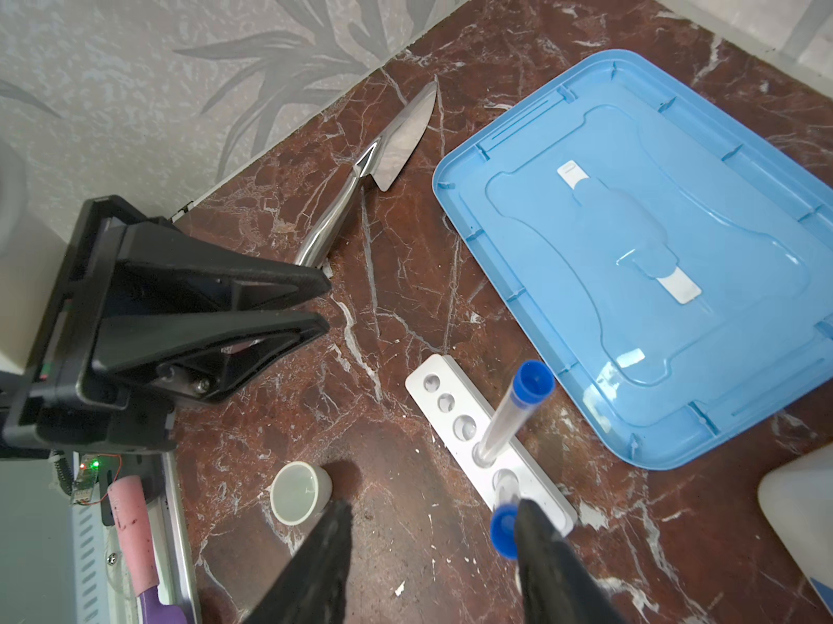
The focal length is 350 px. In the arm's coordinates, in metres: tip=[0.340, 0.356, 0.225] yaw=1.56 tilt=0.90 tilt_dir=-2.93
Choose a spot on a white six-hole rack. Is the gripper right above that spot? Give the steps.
White six-hole rack: pixel (443, 399)
Going straight down, the gripper lands at: (492, 489)
Offset right in the picture ≈ -0.034 m
Offset up in the picture ≈ 0.059 m
Picture right, in the arm's axes = (cos(yaw), sin(yaw)) = (cos(1.56), sin(1.56)) = (0.011, 1.000)
Picture up, in the arm's axes = (-sin(yaw), cos(yaw)) = (-1.000, 0.011)
Move = offset right * picture right + offset up * picture up = -0.034 * (0.011, 1.000) + 0.059 * (-1.000, 0.011) = (-0.059, -0.033) m
Goal = tip + move = (0.340, 0.356) + (-0.059, -0.033) = (0.281, 0.323) m
Length of the move = sqrt((-0.059)^2 + (-0.033)^2) = 0.068 m
Lined up (within 0.02 m)? 0.068 >= 0.02, so no
